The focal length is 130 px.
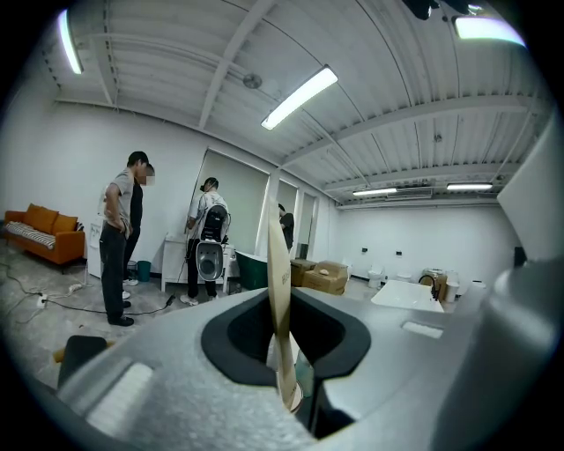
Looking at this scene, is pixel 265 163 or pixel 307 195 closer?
pixel 265 163

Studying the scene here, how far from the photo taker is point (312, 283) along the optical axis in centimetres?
235.9

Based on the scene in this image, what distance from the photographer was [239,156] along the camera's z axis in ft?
8.86

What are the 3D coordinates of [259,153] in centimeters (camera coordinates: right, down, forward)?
(-49.1, -153.5, 271.6)

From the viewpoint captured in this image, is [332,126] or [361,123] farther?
[332,126]

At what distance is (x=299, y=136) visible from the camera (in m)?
2.27

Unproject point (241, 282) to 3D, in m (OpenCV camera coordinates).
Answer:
(-0.782, 1.131, 2.371)

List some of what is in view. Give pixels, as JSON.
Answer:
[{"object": "flat paper toothbrush pack", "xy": [278, 290]}]

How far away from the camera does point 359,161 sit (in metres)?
2.60

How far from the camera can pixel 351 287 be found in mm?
3103

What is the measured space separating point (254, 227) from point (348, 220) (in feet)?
11.99

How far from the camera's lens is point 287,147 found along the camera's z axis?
104.50 inches

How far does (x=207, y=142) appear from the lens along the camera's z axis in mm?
2239

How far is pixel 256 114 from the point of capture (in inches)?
71.44

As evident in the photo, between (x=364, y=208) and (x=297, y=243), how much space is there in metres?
2.81

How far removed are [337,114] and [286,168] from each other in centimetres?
179.1

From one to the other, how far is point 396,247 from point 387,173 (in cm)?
229.9

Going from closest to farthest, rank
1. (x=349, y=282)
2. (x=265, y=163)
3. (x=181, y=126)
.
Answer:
(x=181, y=126)
(x=265, y=163)
(x=349, y=282)
